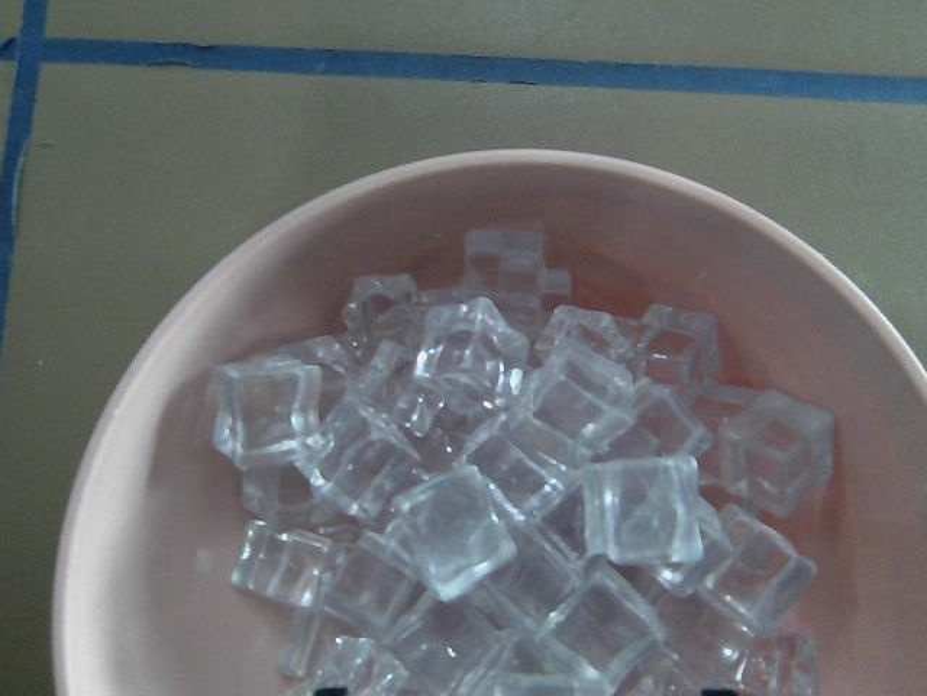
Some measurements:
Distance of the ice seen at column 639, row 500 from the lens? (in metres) I'd say 0.153 metres.
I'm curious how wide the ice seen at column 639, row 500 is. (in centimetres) Approximately 2.5 centimetres.
